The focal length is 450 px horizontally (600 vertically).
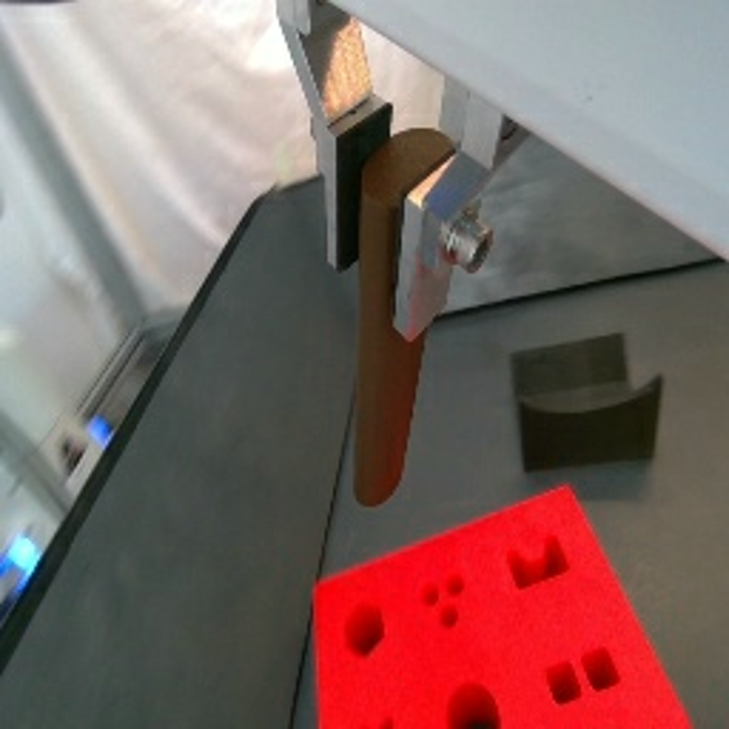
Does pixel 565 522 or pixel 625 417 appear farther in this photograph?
pixel 625 417

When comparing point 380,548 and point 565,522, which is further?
point 380,548

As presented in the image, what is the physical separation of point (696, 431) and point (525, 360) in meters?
0.166

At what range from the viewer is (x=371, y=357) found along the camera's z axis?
161mm

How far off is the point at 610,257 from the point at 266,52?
567mm

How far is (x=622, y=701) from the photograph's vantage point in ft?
0.903

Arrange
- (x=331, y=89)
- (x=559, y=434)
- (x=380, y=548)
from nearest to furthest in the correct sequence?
(x=331, y=89), (x=559, y=434), (x=380, y=548)

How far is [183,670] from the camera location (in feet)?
1.138

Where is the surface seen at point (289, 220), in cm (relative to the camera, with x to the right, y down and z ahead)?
(-10.6, -17.4, 70.4)

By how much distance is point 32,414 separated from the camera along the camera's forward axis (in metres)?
0.483

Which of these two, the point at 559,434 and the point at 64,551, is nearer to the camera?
the point at 64,551

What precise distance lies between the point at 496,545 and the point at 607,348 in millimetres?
234

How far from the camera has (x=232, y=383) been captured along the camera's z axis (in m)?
0.500

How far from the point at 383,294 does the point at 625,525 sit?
0.363m

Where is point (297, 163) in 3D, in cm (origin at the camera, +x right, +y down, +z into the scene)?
(-10.4, -27.3, 79.5)

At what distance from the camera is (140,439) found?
1.355 feet

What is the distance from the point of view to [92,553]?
1.144 feet

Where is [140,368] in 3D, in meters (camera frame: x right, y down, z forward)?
(-0.434, 0.001, 0.896)

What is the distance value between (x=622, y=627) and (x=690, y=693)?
66 millimetres

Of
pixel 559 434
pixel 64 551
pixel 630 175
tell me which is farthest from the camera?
pixel 559 434

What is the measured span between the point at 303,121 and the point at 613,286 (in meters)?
0.521

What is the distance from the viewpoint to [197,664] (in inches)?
13.97

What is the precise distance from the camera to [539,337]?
570mm
